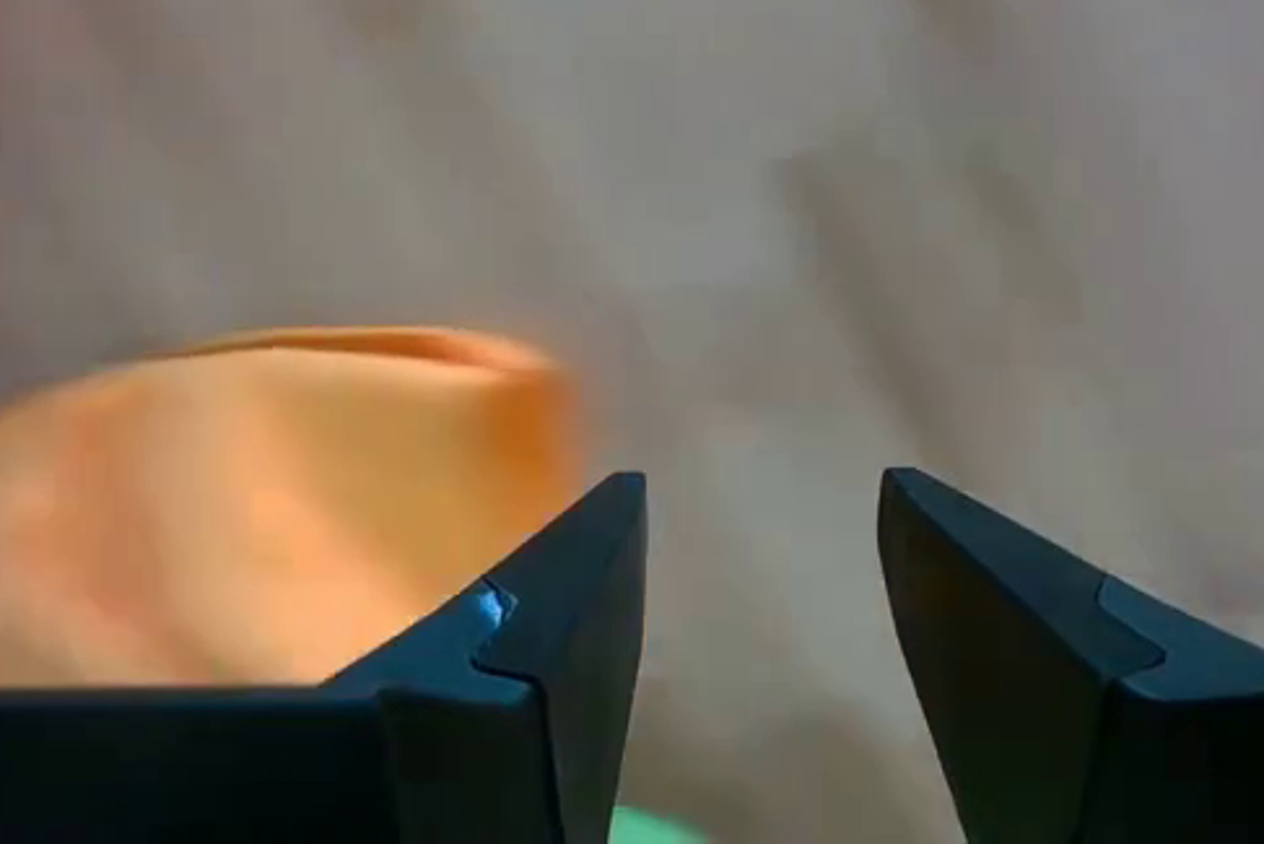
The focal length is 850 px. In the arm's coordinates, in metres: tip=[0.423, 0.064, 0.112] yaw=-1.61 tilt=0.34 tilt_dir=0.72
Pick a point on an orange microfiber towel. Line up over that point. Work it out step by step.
Orange microfiber towel: pixel (193, 523)
Going straight down, the gripper lands at: (848, 393)
Gap right in the picture ≈ -0.172 m
Gap up in the picture ≈ -0.037 m
Picture right, in the arm's axes = (cos(yaw), sin(yaw)) = (cos(-1.61), sin(-1.61)) = (-0.039, -0.999)
Picture up, in the arm's axes = (-sin(yaw), cos(yaw)) = (0.999, -0.039)
Move = gap right × picture right + gap up × picture up = -0.172 × (-0.039, -0.999) + (-0.037) × (0.999, -0.039) = (-0.030, 0.173) m
New position = tip + move = (0.423, 0.064) + (-0.030, 0.173) = (0.393, 0.237) m
Distance to move = √((-0.030)² + 0.173²) = 0.176 m
Lined up already (within 0.02 m)? 0.176 ≥ 0.02, so no
